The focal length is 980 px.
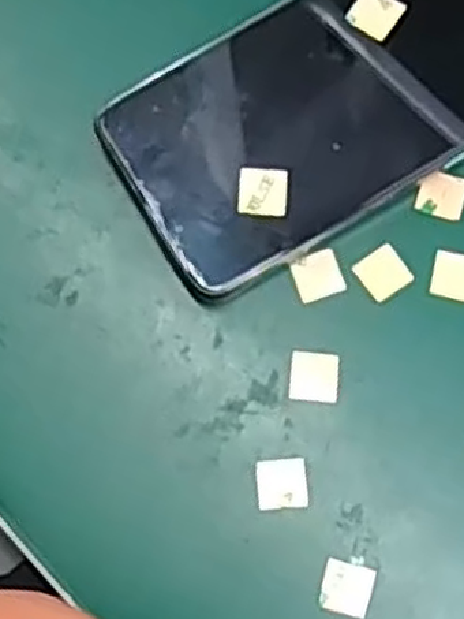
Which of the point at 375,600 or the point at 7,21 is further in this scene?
the point at 7,21

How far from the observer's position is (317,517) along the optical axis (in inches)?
12.21

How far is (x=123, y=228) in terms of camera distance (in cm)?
33.4

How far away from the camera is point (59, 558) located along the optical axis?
1.009 ft

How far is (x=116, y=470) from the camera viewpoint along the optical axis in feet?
1.04

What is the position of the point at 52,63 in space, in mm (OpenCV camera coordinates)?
(-63, -86, 349)

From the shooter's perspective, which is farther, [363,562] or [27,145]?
[27,145]

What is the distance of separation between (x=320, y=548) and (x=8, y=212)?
0.502 ft

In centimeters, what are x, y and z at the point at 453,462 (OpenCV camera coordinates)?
(7.2, 5.0, 31.5)

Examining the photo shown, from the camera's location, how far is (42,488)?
31.4cm

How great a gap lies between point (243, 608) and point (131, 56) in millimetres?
196

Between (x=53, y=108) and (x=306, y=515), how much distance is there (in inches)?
6.46

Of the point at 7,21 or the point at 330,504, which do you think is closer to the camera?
the point at 330,504

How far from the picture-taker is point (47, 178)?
33.8cm

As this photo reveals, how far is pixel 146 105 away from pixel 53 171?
0.129 feet

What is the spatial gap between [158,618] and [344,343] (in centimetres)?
10.7

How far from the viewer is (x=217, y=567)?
30.7cm

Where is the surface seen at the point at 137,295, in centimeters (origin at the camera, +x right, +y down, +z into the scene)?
(-3.2, -0.4, 32.8)

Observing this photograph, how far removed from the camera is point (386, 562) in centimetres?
30.8

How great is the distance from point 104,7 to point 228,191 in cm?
9.0

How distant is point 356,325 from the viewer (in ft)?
1.07
